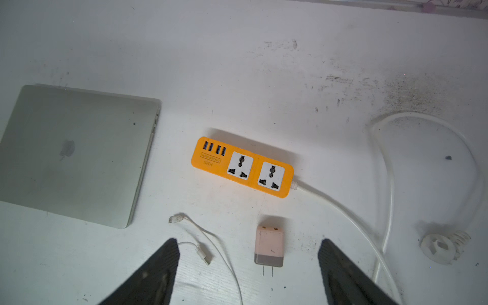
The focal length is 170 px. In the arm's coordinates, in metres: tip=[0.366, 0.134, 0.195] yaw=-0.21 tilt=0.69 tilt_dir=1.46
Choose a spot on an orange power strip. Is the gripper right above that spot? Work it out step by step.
Orange power strip: pixel (246, 167)
Spot straight below the gripper: (254, 212)
Offset right in the image: about -0.011 m
Offset up in the image: about 0.064 m
Image right, in the arm's axes = (cos(yaw), sin(yaw)) = (cos(-0.21), sin(-0.21)) = (0.978, -0.208)
Image up, in the arm's axes = (-sin(yaw), cos(yaw)) = (0.208, 0.978)
Move = offset right * image right + offset up * image up = -0.011 * (0.978, -0.208) + 0.064 * (0.208, 0.978) = (0.003, 0.065) m
Goal = tip + move = (0.366, 0.134) + (0.003, 0.065) = (0.369, 0.199) m
Distance to move = sqrt(0.003^2 + 0.065^2) = 0.065 m
Lined up (within 0.02 m)? 0.065 >= 0.02, so no
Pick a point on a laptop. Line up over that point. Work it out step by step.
Laptop: pixel (75, 144)
Spot straight below the gripper: (254, 212)
Offset right in the image: about -0.323 m
Offset up in the image: about 0.106 m
Image right, in the arm's axes = (cos(yaw), sin(yaw)) = (cos(-0.21), sin(-0.21)) = (0.978, -0.208)
Image up, in the arm's axes = (-sin(yaw), cos(yaw)) = (0.208, 0.978)
Move = offset right * image right + offset up * image up = -0.323 * (0.978, -0.208) + 0.106 * (0.208, 0.978) = (-0.294, 0.171) m
Goal = tip + move = (0.366, 0.134) + (-0.294, 0.171) = (0.072, 0.305) m
Distance to move = sqrt((-0.294)^2 + 0.171^2) = 0.340 m
Lined up before the move (within 0.02 m)? 0.340 >= 0.02, so no
